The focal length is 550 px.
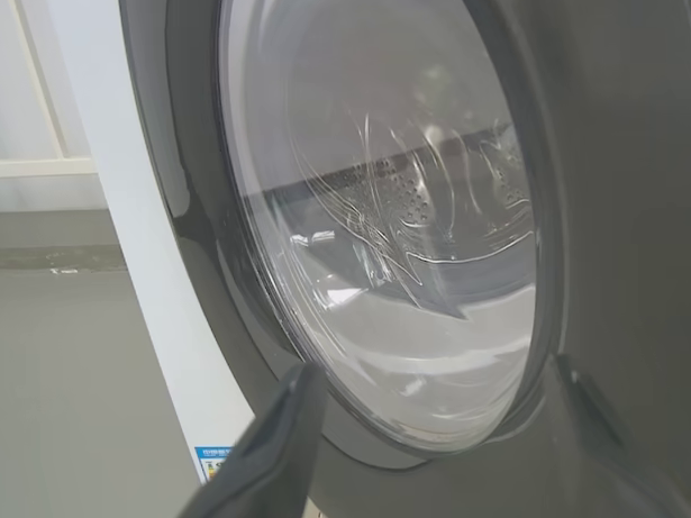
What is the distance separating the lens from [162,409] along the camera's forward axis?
0.886m

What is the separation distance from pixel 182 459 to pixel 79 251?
720 millimetres

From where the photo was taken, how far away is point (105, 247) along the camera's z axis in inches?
52.64

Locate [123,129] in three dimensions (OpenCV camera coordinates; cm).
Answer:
(-17.3, -10.2, 48.1)

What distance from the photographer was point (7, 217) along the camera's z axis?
1.517 m

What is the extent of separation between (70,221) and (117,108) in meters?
1.081

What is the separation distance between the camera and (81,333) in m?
1.132

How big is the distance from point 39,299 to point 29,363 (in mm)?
265

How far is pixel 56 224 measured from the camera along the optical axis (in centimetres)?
145.0

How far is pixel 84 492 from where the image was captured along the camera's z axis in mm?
763

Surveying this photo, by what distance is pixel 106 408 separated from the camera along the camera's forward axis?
917 mm

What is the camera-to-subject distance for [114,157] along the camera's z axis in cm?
49.4

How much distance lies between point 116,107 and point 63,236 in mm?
1027

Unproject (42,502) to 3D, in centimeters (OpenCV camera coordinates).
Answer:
(-37.6, 30.7, 76.0)

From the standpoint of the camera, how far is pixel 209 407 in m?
0.599

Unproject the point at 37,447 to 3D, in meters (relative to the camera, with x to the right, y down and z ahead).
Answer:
(-0.425, 0.265, 0.852)
